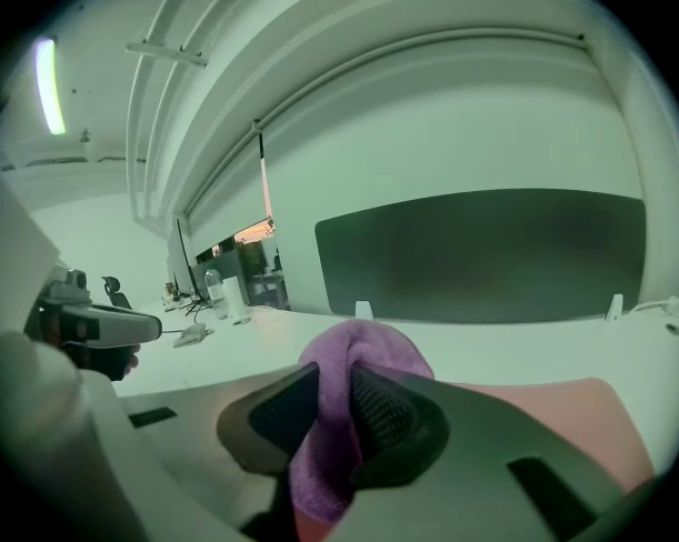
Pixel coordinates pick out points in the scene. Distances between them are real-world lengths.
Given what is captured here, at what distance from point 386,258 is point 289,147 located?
0.773 meters

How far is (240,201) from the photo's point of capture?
0.962m

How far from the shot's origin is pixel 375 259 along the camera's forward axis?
13.14 inches

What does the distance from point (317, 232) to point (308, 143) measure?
21.98 inches

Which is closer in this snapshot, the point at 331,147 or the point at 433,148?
the point at 433,148

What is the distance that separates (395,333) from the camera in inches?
4.60

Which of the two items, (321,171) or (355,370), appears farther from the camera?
(321,171)

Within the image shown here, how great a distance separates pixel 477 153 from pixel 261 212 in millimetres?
1002

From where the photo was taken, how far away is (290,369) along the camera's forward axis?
89 mm

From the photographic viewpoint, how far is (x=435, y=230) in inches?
10.53

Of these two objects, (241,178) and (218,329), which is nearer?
(218,329)

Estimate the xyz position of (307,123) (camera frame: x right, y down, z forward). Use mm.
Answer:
(-148, -683, 630)

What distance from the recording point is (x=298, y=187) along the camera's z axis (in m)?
0.724

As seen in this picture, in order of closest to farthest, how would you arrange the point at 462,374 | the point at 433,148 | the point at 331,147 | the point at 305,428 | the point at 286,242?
the point at 305,428 → the point at 462,374 → the point at 433,148 → the point at 331,147 → the point at 286,242

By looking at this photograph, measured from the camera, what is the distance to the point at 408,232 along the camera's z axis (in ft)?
0.953

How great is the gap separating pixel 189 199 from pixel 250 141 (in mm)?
1136

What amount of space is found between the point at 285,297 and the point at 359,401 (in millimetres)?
942

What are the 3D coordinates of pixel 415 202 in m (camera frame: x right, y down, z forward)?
(0.134, -0.122, 0.273)

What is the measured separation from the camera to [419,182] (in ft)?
1.597

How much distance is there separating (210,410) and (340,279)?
13.85 inches

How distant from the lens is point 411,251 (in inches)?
11.63

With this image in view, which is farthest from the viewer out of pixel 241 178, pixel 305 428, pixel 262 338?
pixel 241 178

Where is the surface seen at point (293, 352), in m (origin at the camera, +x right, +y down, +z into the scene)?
(-0.091, 0.164, 0.310)
